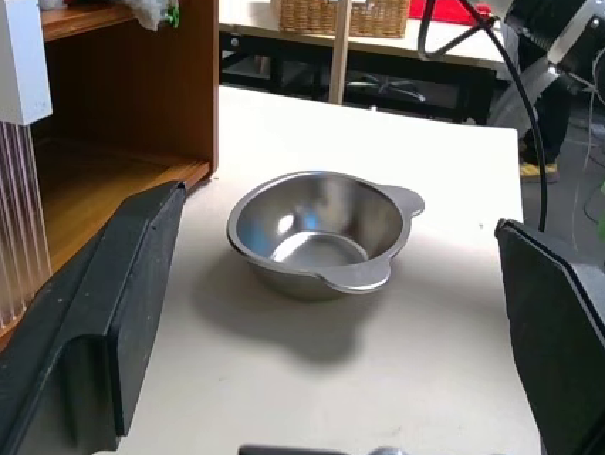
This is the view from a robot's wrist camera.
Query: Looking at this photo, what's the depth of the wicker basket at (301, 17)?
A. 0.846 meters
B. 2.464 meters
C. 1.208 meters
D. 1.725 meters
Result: C.
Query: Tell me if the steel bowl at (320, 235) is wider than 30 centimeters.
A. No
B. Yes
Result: A.
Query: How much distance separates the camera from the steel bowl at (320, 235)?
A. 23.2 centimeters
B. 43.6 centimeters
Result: B.
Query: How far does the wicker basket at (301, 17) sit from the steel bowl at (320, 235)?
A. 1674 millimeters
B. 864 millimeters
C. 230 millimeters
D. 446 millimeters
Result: B.
